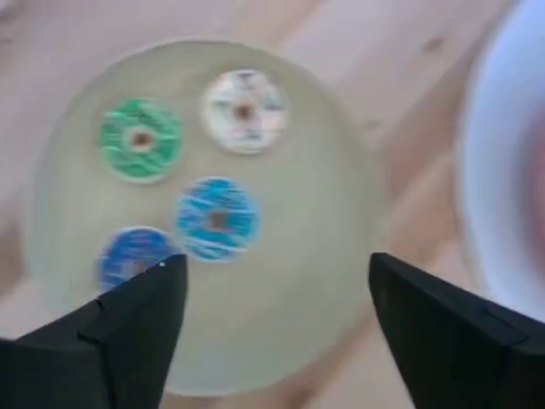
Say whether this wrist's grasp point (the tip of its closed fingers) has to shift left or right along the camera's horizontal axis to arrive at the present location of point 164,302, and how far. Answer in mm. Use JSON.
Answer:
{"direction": "left", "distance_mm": 28}

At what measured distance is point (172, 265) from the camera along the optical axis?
0.09 meters

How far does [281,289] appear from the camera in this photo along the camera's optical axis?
22.2 cm

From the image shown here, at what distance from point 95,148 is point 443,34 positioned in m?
0.24

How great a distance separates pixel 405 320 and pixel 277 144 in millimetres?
158

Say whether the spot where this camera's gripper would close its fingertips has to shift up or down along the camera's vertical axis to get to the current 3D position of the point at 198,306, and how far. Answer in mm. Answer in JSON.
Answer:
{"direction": "down", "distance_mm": 40}

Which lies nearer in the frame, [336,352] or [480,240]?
[336,352]

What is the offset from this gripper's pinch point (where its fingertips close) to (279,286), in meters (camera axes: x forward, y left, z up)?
(0.112, -0.001, -0.029)

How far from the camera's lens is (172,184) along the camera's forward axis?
0.711ft

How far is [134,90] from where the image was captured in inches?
8.22

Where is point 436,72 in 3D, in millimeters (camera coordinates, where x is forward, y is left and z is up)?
(262, -113, 92)

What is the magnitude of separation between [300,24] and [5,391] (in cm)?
25.7

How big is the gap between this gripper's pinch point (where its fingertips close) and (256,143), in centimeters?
11.9

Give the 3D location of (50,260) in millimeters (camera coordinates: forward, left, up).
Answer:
(189, 120, -30)

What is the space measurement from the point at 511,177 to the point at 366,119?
0.357 feet

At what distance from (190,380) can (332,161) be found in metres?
0.15

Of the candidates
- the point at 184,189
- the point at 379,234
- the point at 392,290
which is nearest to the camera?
the point at 392,290

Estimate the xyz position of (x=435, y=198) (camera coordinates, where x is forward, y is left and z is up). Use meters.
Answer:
(0.253, -0.108, 0.004)

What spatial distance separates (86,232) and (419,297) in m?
0.18

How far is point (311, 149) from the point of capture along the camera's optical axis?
0.23 metres

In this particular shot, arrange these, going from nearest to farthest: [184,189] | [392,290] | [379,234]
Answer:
1. [392,290]
2. [184,189]
3. [379,234]

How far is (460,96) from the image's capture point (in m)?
0.26

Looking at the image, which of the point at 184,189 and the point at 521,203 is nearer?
the point at 184,189

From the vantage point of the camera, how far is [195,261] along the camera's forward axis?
215mm

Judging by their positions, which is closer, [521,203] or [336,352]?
[336,352]

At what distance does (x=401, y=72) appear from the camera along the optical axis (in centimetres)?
25.7

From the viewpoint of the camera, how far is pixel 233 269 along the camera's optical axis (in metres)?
0.22
